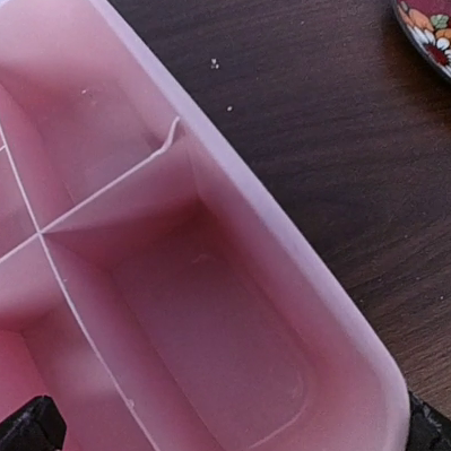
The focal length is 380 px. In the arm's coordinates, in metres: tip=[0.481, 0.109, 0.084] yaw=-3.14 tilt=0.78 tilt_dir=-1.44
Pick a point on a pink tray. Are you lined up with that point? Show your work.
Pink tray: pixel (64, 237)
Where the gripper would land if it went straight down: (243, 396)
Gap right in the picture ≈ -0.057 m
Gap up in the picture ≈ 0.058 m
Picture right, in the arm's axes = (cos(yaw), sin(yaw)) = (cos(-3.14), sin(-3.14)) = (-1.000, -0.002)
Picture up, in the arm's axes = (-sin(yaw), cos(yaw)) = (0.002, -1.000)
Move = gap right · picture right + gap up · picture up = -0.057 · (-1.000, -0.002) + 0.058 · (0.002, -1.000) = (0.057, -0.058) m
Target = tip + move = (0.481, 0.109) + (0.057, -0.058) = (0.538, 0.051) m
Distance to move = √(0.057² + (-0.058)²) = 0.081 m
Lined up (within 0.02 m)? 0.081 ≥ 0.02, so no
